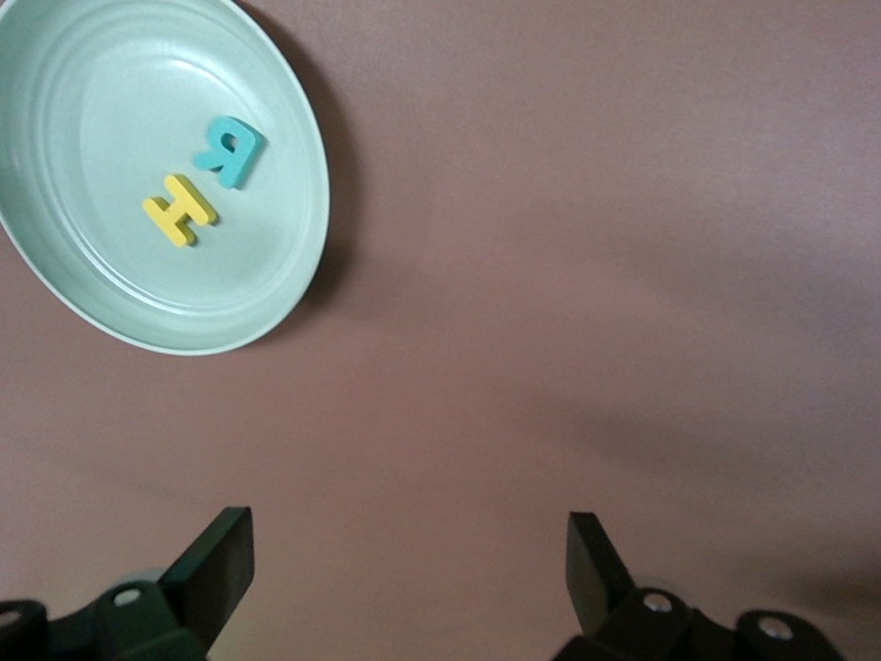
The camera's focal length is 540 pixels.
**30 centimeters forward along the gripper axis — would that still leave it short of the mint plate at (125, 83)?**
no

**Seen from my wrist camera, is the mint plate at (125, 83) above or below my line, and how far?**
19 centimeters up

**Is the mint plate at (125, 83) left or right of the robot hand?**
left

